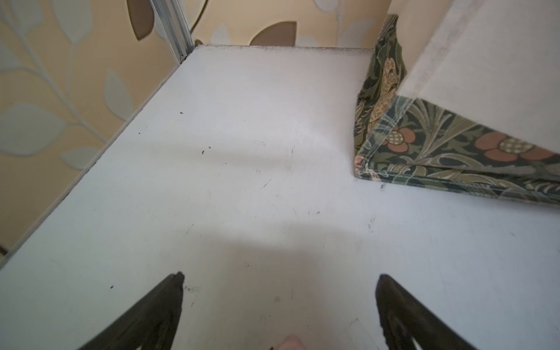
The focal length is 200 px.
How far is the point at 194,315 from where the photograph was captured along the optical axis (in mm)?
137

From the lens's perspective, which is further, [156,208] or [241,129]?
[241,129]

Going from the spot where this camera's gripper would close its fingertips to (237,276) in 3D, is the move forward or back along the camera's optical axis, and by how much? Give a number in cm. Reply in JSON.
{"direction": "forward", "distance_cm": 5.4}

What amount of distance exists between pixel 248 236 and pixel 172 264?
0.06 metres

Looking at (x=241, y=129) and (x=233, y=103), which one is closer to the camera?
(x=241, y=129)

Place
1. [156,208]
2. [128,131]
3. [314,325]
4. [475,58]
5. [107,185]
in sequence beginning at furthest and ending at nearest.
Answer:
[128,131]
[107,185]
[156,208]
[314,325]
[475,58]

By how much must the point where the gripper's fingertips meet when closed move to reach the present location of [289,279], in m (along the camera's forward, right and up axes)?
(0.050, 0.007, -0.023)

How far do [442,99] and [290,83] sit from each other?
21.5 cm

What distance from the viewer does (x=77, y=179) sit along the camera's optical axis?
21.6cm

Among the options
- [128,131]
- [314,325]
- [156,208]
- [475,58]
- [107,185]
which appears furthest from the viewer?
[128,131]

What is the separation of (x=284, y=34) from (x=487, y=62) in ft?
1.20

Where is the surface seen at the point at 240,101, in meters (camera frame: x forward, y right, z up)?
(0.275, -0.054, 0.096)

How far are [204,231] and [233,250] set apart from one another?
0.106ft

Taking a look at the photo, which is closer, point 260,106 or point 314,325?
point 314,325

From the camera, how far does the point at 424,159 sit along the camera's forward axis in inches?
6.02

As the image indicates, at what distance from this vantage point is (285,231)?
0.17 meters

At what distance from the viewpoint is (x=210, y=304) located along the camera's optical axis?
139mm

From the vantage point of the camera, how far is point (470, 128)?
0.383ft

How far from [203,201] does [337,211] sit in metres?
0.12

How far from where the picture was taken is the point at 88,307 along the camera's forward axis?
143 mm

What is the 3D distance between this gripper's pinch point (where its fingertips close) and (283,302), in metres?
0.05

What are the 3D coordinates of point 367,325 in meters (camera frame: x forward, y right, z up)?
(0.127, 0.057, -0.092)

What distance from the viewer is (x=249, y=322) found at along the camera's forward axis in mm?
132

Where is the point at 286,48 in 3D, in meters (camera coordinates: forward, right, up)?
(0.359, 0.013, 0.216)

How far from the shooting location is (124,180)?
0.688 ft

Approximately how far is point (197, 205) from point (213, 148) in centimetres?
7.0

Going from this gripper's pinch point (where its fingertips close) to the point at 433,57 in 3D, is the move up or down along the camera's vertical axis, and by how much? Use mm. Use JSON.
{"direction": "up", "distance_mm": 107}
